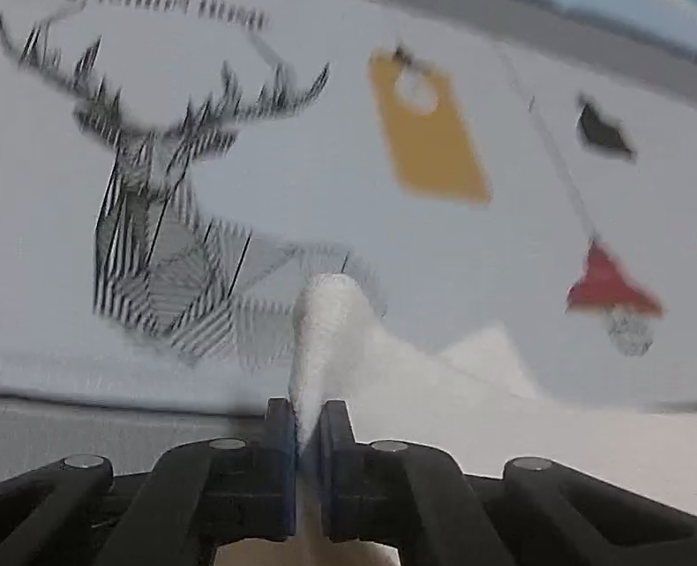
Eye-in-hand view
less depth (the surface at (626, 65) vs the small white garment at (634, 459)) = The small white garment at (634, 459).
less depth (the surface at (575, 224) vs the surface at (100, 145)) = The surface at (100, 145).
less depth (the surface at (535, 71) vs the surface at (232, 271)) = The surface at (232, 271).
less depth (the surface at (560, 405) vs the surface at (443, 154)) = The surface at (560, 405).
point-to-point distance the small white garment at (634, 459)–the surface at (443, 154) = 192 millimeters.
